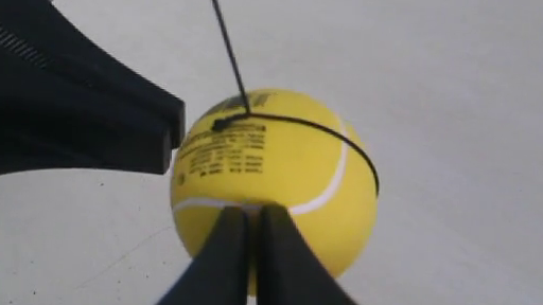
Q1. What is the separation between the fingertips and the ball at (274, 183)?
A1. about 16 millimetres

